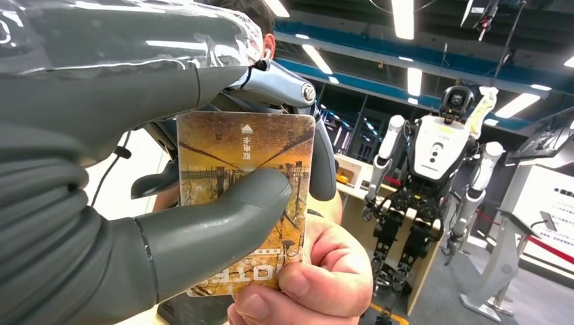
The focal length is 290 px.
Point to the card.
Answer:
[245,147]

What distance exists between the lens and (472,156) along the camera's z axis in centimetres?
187.9
